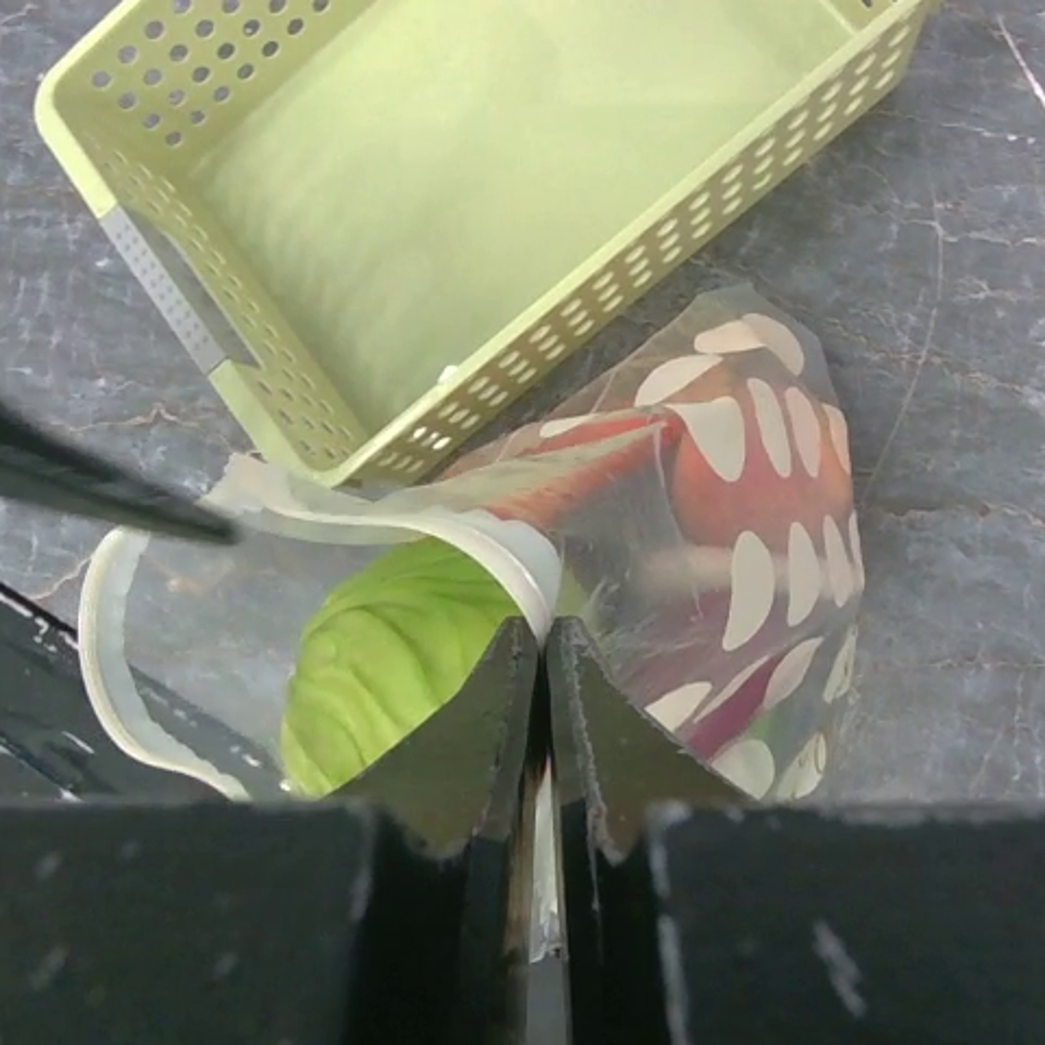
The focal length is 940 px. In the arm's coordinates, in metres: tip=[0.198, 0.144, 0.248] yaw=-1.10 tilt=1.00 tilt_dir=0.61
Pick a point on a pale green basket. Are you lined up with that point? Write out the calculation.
Pale green basket: pixel (399, 183)
Going straight down, the gripper lands at: (674, 621)
Gap right in the image ≈ -0.120 m
Gap up in the image ≈ 0.195 m
Image right, in the arm's axes = (cos(yaw), sin(yaw)) = (cos(-1.10), sin(-1.10)) = (0.454, -0.891)
Image up, in the arm's axes = (-sin(yaw), cos(yaw)) = (0.891, 0.454)
Move = gap right * image right + gap up * image up = -0.120 * (0.454, -0.891) + 0.195 * (0.891, 0.454) = (0.119, 0.195) m
Target = tip + move = (0.198, 0.144) + (0.119, 0.195) = (0.317, 0.339) m
Distance to move = sqrt(0.119^2 + 0.195^2) = 0.228 m
Lined up (within 0.02 m)? 0.228 >= 0.02, so no
